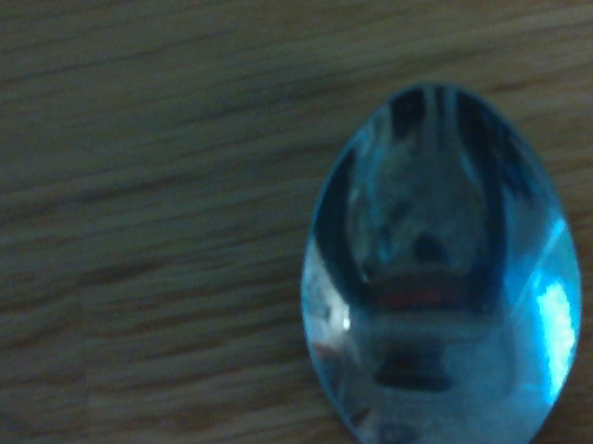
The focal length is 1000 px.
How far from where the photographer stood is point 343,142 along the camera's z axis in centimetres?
17.2

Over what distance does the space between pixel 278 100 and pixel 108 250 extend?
0.04 meters

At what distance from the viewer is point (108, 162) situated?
176 millimetres

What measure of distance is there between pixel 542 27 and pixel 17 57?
0.09 metres

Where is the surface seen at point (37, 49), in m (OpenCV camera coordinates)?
(-0.046, -0.031, 0.181)

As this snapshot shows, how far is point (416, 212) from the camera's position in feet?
0.48

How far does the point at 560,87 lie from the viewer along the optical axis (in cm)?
16.9

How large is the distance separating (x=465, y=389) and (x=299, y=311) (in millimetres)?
33

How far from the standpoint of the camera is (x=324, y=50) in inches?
6.89

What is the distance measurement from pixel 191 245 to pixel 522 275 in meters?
0.06

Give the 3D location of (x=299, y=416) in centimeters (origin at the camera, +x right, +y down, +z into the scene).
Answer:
(0.1, 3.2, 16.5)

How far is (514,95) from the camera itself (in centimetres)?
17.0

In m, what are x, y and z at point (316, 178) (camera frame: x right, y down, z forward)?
(0.003, -0.007, 0.171)

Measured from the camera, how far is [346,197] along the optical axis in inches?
5.88

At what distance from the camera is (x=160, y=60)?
0.584 ft

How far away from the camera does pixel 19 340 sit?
0.17m

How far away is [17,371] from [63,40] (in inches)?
2.27

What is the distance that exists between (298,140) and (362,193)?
0.03 metres
